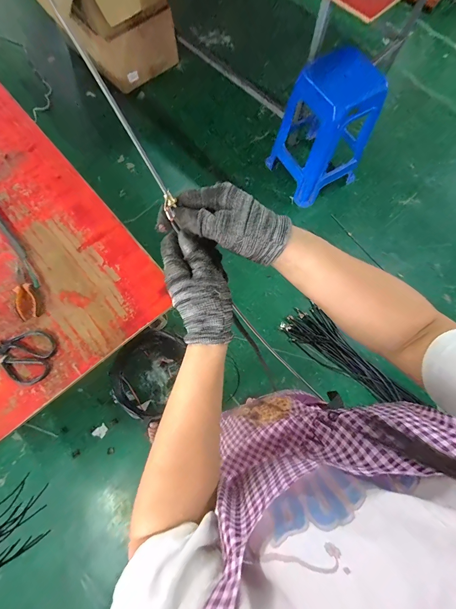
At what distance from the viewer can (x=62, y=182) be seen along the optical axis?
782mm

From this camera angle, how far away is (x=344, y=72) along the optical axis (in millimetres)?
1166

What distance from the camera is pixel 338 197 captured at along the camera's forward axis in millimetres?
1566

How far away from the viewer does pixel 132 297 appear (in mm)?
689

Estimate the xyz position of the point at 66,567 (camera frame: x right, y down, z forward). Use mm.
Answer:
(-731, 1192, 1277)

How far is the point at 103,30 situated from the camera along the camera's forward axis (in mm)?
1564

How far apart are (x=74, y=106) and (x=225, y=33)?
1.22 meters

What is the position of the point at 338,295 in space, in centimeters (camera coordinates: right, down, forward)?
(12.3, -1.0, 31.2)

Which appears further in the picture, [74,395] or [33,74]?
[33,74]

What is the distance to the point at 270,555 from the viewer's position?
0.19m

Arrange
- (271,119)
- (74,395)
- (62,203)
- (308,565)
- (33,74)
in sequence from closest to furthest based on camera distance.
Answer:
(308,565) < (62,203) < (74,395) < (271,119) < (33,74)

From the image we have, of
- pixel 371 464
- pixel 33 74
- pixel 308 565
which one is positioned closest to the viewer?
pixel 308 565

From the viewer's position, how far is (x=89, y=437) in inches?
50.76

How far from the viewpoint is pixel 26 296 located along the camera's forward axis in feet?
2.22

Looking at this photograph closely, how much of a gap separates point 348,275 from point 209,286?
15.1 centimetres

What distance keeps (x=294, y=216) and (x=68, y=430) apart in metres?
1.59

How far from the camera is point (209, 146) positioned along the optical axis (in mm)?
1768

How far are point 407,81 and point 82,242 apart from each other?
7.045 ft

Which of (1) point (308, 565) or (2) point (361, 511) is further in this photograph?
(2) point (361, 511)

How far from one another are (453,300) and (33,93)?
2.86 m

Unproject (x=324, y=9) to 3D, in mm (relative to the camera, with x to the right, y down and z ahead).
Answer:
(355, -1085, 1038)

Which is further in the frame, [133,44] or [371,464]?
[133,44]

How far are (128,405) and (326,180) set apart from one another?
150.7 centimetres
